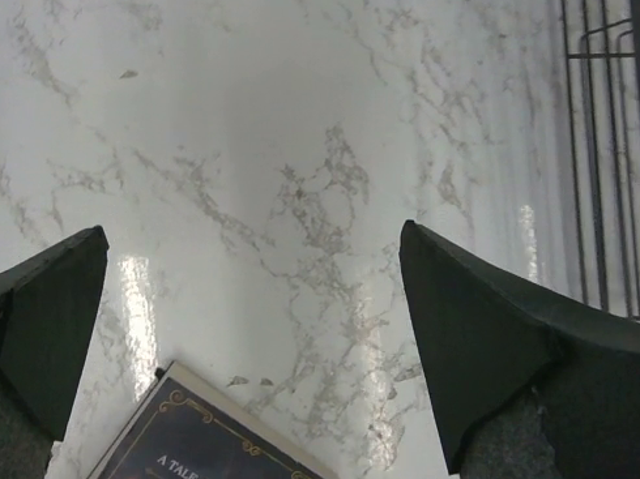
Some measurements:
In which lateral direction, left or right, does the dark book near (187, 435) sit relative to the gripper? left
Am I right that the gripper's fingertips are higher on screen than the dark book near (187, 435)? yes
